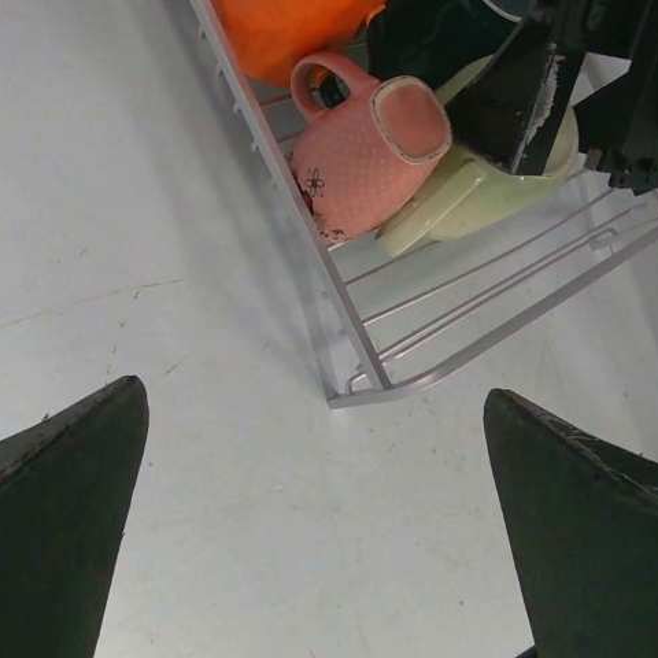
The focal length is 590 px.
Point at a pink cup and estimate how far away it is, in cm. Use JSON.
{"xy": [373, 143], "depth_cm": 27.6}
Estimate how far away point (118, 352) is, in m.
0.333
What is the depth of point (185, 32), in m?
0.380
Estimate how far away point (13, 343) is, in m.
0.311
